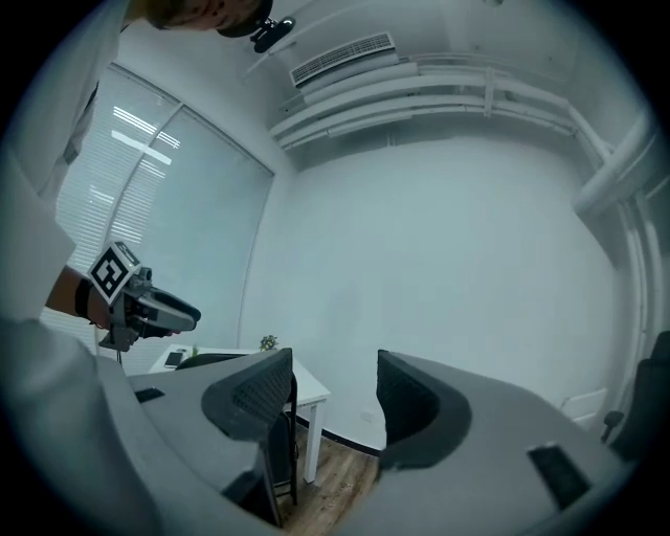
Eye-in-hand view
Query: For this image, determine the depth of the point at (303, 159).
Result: 1.86 m
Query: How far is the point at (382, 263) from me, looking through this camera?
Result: 1.10 m
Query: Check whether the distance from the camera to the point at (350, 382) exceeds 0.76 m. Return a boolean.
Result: true
